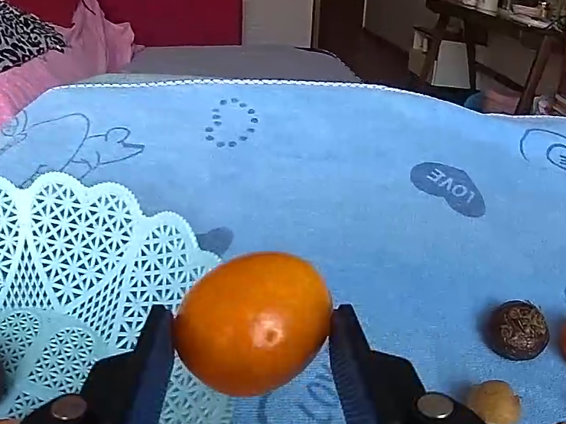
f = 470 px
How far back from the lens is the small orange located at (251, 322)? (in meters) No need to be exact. Approximately 0.11 meters.
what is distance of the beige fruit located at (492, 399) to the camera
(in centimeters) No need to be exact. Approximately 19 centimeters.
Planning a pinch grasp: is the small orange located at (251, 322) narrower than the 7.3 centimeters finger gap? Yes.
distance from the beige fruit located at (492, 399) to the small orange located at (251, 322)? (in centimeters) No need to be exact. Approximately 15 centimeters.
